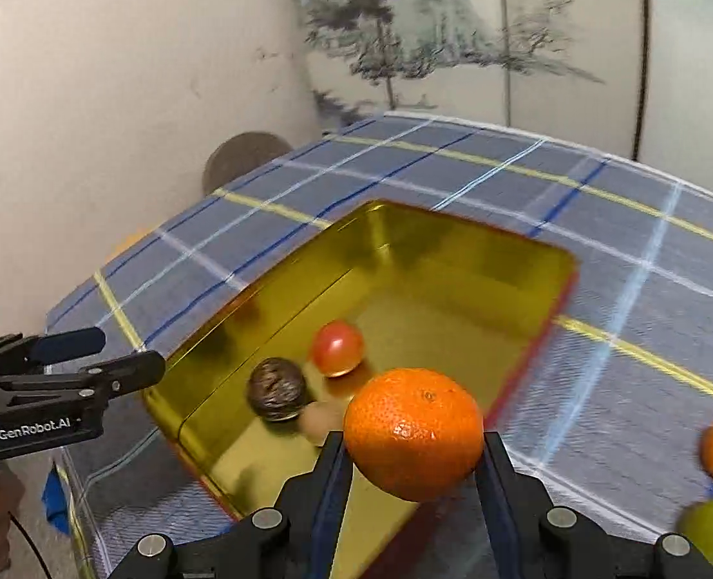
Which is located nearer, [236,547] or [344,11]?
[236,547]

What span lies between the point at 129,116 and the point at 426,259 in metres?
1.552

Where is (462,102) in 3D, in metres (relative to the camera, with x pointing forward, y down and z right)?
(1.169, -0.626, 0.325)

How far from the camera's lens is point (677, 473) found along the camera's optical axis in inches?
5.57

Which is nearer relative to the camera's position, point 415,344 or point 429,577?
point 429,577

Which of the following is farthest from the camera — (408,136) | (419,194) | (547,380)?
(408,136)

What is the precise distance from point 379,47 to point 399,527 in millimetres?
1514

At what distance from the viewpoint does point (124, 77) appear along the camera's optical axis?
120.9 cm

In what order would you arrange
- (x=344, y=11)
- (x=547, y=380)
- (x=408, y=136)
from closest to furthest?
1. (x=547, y=380)
2. (x=408, y=136)
3. (x=344, y=11)

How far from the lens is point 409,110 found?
1.358 metres

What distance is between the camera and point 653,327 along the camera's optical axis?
0.220 m

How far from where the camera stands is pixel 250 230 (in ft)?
1.441

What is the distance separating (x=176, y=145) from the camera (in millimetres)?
1474

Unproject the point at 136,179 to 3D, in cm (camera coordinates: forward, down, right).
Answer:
(142.0, -47.6, -92.0)

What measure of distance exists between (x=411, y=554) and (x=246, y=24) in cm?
189.4

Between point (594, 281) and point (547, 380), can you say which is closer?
point (547, 380)

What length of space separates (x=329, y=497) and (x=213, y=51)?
5.942 feet

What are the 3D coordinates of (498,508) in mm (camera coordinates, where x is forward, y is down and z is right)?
(75, 49, 31)

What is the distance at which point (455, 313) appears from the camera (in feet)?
0.878

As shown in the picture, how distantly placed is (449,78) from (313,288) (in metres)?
1.140

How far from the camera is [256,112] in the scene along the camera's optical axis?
1633 mm

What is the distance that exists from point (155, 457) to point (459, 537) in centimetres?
20.1

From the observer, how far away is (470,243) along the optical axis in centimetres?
28.1
